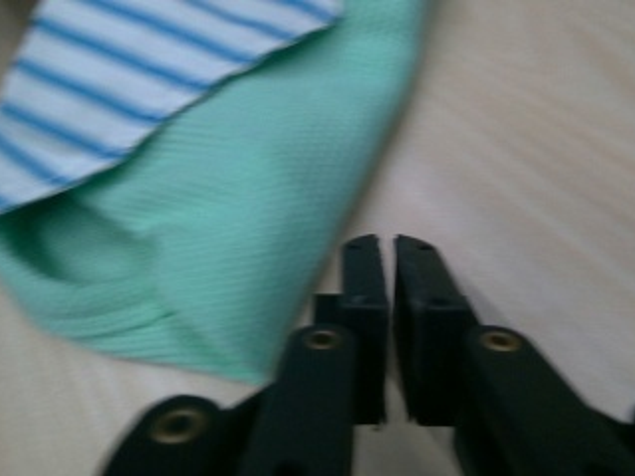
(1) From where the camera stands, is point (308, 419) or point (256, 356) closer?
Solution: Point (308, 419) is closer to the camera.
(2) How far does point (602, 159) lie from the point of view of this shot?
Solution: Point (602, 159) sits about 12.4 cm away.
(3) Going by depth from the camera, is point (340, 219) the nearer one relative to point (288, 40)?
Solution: yes
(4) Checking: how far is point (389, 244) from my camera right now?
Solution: Close to 12.3 cm.
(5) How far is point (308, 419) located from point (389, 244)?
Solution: About 7.8 cm apart.
